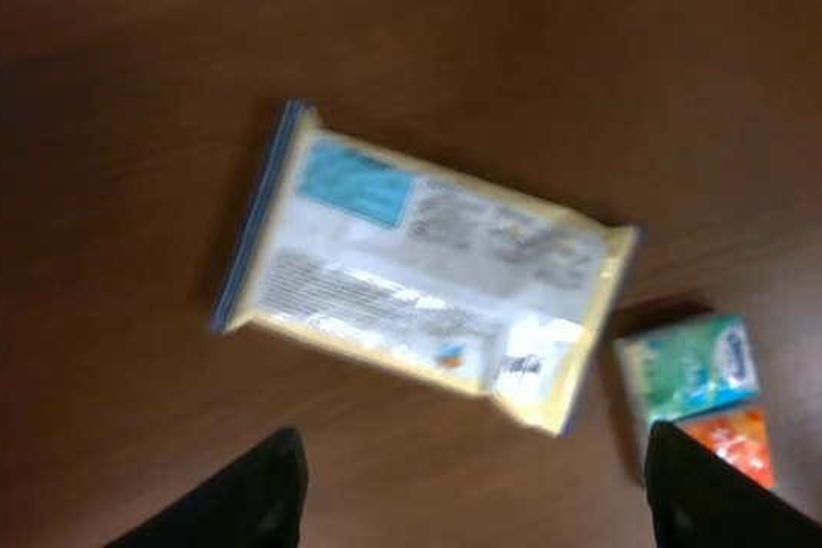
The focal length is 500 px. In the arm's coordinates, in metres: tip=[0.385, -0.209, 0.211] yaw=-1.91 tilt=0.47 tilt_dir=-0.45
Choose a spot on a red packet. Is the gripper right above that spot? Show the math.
Red packet: pixel (729, 433)
Going straight down, the gripper lands at: (458, 338)
Offset right in the image ≈ 0.165 m
Offset up in the image ≈ -0.058 m
Image right, in the arm's axes = (cos(yaw), sin(yaw)) = (cos(-1.91), sin(-1.91)) = (-0.333, -0.943)
Image up, in the arm's axes = (-sin(yaw), cos(yaw)) = (0.943, -0.333)
Move = offset right × image right + offset up × image up = 0.165 × (-0.333, -0.943) + (-0.058) × (0.943, -0.333) = (-0.110, -0.136) m
Target = tip + move = (0.385, -0.209) + (-0.110, -0.136) = (0.275, -0.345) m
Length of the move = √((-0.110)² + (-0.136)²) = 0.175 m
Lined up (within 0.02 m)? 0.175 ≥ 0.02, so no
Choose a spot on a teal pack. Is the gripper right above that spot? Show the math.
Teal pack: pixel (688, 367)
Going straight down, the gripper lands at: (458, 338)
Offset right in the image ≈ 0.137 m
Offset up in the image ≈ -0.018 m
Image right, in the arm's axes = (cos(yaw), sin(yaw)) = (cos(-1.91), sin(-1.91)) = (-0.333, -0.943)
Image up, in the arm's axes = (-sin(yaw), cos(yaw)) = (0.943, -0.333)
Move = offset right × image right + offset up × image up = 0.137 × (-0.333, -0.943) + (-0.018) × (0.943, -0.333) = (-0.063, -0.123) m
Target = tip + move = (0.385, -0.209) + (-0.063, -0.123) = (0.322, -0.332) m
Length of the move = √((-0.063)² + (-0.123)²) = 0.138 m
Lined up (within 0.02 m)? 0.138 ≥ 0.02, so no
